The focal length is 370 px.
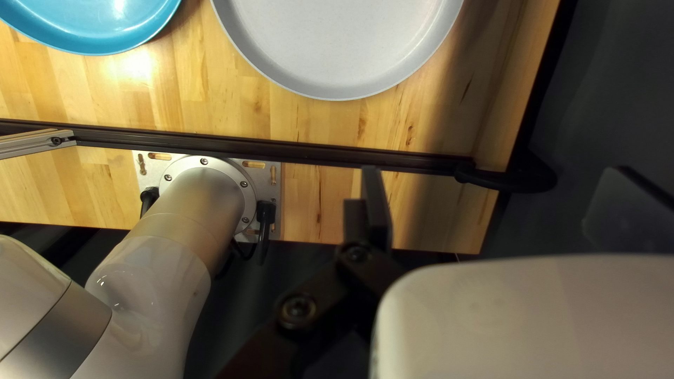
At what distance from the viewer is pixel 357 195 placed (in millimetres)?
491

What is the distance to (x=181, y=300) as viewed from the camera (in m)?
0.307

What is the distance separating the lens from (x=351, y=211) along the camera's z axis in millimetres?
128

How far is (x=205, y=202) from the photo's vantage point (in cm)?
39.9

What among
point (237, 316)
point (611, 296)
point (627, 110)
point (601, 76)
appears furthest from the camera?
point (237, 316)

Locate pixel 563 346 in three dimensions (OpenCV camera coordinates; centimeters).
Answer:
(3.8, 2.6, 6.2)

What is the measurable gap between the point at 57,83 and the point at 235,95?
0.208 meters

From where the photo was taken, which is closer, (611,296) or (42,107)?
(611,296)

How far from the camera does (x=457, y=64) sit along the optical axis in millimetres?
408

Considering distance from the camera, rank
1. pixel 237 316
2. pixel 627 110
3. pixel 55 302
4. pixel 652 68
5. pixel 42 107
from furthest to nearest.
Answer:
pixel 237 316, pixel 42 107, pixel 627 110, pixel 652 68, pixel 55 302

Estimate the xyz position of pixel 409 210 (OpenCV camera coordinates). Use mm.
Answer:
(101, 31, 498)

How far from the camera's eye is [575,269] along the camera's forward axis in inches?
2.99

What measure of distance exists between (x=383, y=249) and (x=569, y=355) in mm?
55

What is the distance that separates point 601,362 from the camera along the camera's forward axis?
5.9cm

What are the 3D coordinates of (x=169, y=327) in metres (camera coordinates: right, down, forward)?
(-0.126, 0.108, 0.285)

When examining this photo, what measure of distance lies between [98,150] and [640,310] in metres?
0.541

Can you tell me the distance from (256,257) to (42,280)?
320 millimetres

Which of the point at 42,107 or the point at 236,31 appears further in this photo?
the point at 42,107

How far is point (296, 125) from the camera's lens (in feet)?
1.472

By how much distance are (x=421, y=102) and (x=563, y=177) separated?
0.638ft

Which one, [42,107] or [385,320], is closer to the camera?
[385,320]

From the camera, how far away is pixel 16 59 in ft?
1.378

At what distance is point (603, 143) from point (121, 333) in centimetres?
47.3
